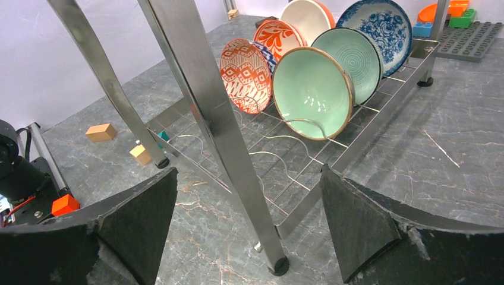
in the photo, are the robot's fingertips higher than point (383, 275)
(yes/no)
Yes.
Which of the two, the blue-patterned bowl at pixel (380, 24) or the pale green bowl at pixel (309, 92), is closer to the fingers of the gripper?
pale green bowl
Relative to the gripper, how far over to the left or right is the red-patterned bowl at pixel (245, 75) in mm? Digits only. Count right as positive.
-7
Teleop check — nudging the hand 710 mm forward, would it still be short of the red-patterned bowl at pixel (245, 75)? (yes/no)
No.
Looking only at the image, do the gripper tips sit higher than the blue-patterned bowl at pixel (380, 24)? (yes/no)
No.
